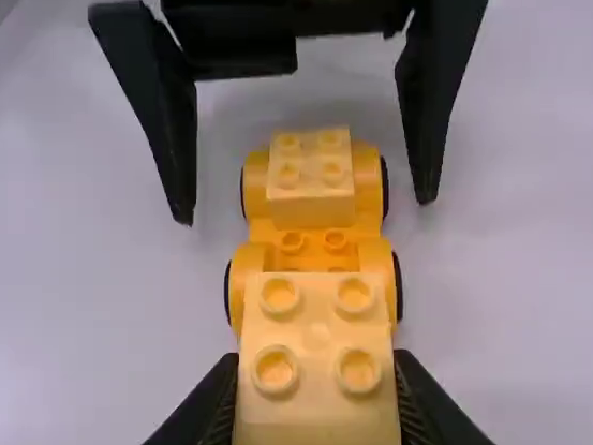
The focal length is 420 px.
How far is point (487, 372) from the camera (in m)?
0.15
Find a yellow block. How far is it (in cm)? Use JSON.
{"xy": [317, 398], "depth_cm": 8.1}
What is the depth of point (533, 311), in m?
0.16
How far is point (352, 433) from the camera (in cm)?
7.8
